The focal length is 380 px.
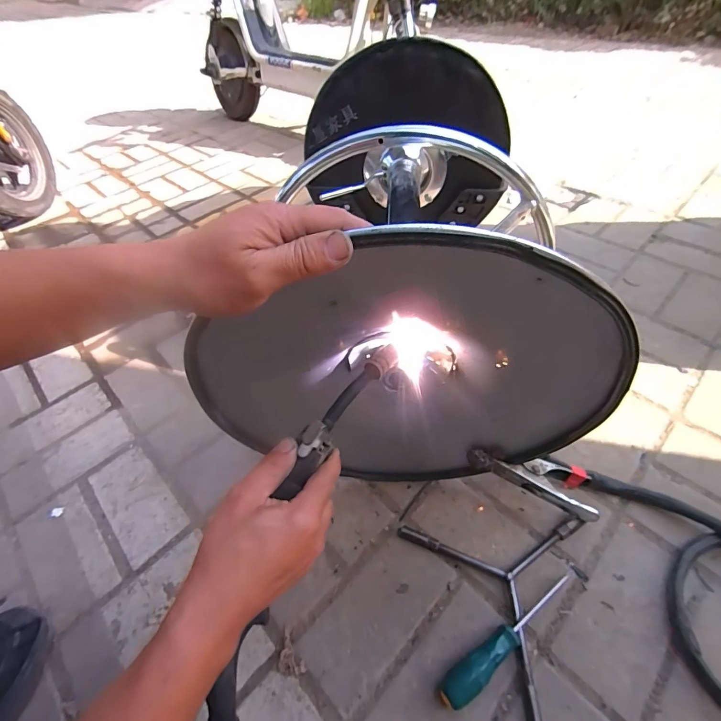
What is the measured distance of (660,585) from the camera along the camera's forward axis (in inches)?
17.12

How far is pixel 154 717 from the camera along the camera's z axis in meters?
0.202

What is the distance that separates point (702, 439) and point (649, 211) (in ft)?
2.196

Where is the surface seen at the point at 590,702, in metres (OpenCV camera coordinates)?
(0.230, 0.342, 0.381)

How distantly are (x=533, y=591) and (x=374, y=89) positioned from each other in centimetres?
76.7

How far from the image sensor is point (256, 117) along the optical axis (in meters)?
1.563

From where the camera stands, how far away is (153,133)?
5.062 ft

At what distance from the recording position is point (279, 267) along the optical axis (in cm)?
21.0

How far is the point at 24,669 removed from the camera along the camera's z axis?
413mm

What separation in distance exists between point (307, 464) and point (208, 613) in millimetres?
112

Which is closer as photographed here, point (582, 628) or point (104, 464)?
point (582, 628)

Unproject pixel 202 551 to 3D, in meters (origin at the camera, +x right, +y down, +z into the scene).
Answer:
(-0.104, 0.125, 0.250)

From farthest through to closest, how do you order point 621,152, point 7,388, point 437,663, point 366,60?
1. point 621,152
2. point 7,388
3. point 366,60
4. point 437,663

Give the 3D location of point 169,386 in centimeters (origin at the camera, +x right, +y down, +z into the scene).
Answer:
(-34.9, 4.7, 69.3)

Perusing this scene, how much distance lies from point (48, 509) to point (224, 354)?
17.64 inches

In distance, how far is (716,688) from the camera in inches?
14.50

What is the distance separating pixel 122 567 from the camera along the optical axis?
19.70 inches

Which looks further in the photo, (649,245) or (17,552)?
(649,245)

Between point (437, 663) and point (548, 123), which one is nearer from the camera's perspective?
point (437, 663)

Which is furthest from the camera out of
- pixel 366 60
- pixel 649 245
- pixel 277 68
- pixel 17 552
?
pixel 277 68

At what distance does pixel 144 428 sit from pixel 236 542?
48.7 cm

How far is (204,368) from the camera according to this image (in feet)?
1.154

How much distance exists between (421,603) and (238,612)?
28.7 cm
